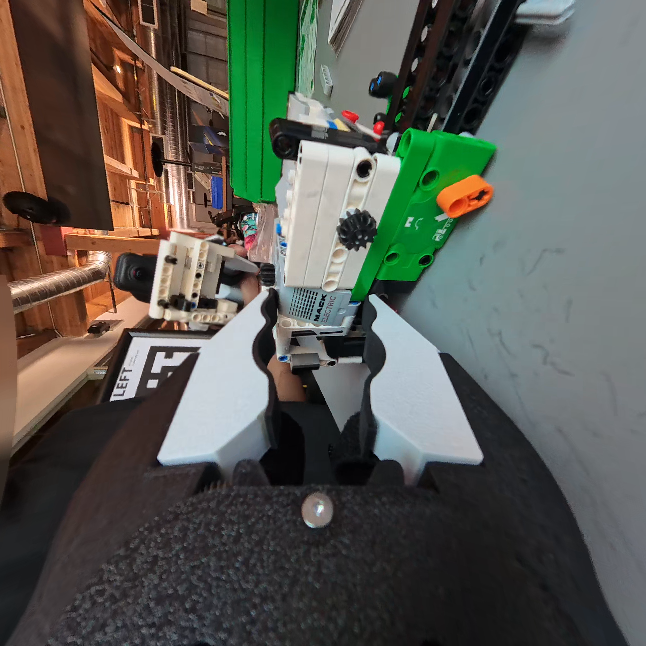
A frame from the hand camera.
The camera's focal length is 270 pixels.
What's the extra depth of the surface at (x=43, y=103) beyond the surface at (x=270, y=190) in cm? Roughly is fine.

about 249 centimeters

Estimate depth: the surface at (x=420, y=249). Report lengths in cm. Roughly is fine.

about 12 centimeters

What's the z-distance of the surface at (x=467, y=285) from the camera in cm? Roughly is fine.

about 10 centimeters

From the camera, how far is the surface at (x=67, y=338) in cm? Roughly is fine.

about 353 centimeters

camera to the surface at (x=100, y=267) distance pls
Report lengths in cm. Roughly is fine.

about 367 centimeters

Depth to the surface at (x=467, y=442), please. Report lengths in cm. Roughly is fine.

about 6 centimeters

